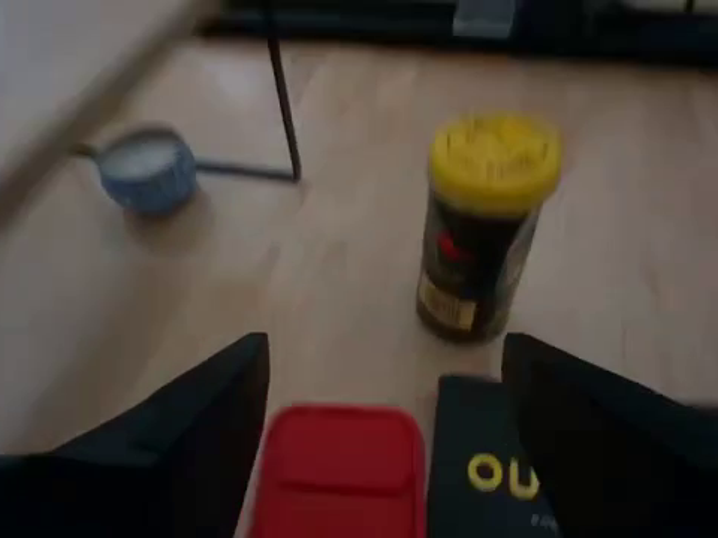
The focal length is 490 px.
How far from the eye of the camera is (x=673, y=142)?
0.347 meters

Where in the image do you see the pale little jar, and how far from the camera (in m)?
[147, 166], 0.302 m

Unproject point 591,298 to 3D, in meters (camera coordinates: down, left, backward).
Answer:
(0.016, -0.126, -0.267)

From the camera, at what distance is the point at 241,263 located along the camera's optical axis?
29.6 cm

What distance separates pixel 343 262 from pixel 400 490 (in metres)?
0.175

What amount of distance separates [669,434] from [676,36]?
45.0cm

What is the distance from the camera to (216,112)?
0.402 m

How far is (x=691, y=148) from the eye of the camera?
341 mm

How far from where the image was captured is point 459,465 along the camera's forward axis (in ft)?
0.659

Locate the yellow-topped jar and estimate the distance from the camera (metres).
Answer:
(486, 221), 0.182 metres

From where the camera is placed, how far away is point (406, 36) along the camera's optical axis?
17.40 inches

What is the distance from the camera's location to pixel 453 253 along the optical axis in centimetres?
20.0

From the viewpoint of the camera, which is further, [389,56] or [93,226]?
[389,56]

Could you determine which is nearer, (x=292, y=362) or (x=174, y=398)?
(x=174, y=398)

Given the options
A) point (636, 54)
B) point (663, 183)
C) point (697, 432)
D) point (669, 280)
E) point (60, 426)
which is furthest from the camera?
point (636, 54)

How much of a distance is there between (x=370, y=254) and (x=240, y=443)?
216 millimetres

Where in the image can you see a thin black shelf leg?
(284, 90)

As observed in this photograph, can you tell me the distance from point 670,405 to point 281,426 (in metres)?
0.104

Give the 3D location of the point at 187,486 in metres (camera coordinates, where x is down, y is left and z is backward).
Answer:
(0.029, 0.023, -0.064)

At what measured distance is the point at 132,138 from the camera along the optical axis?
0.320 meters
